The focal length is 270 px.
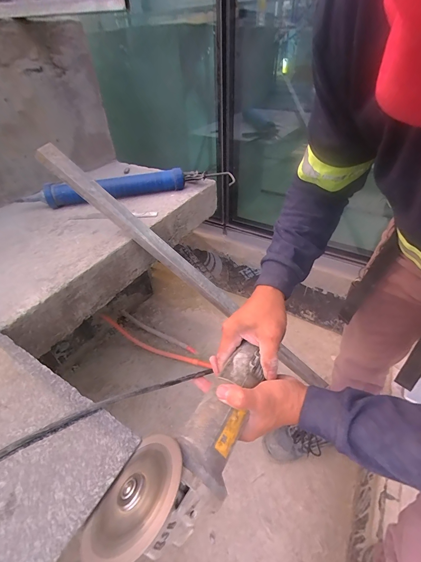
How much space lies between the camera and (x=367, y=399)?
11.76 inches

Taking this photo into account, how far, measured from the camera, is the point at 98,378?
120.0 cm

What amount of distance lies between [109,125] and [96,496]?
108.6 centimetres

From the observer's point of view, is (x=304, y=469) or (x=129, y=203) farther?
(x=304, y=469)

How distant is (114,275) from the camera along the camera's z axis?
611mm

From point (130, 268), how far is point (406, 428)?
576 mm

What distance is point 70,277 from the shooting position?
527 mm

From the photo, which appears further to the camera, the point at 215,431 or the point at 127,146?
the point at 127,146

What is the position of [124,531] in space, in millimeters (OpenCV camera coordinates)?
(-70, 202, 216)

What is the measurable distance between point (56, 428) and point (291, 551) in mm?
836

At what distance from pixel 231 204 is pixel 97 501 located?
1102mm

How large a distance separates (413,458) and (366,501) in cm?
68.8

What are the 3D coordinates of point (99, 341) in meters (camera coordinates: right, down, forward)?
(-0.540, 0.294, 1.295)

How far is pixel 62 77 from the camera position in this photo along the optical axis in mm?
778

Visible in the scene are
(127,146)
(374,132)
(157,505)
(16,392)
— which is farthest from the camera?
(127,146)

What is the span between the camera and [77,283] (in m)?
0.535

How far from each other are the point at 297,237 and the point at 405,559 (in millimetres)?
487

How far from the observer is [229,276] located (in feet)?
4.715

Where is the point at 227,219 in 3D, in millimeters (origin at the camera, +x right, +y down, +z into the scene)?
(79, -278, 1210)

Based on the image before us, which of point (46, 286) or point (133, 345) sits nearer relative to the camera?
point (46, 286)

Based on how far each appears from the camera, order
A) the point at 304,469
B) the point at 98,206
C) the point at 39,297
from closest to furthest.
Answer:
the point at 39,297 < the point at 98,206 < the point at 304,469

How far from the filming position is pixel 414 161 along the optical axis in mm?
230

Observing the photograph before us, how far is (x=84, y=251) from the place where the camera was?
586 millimetres
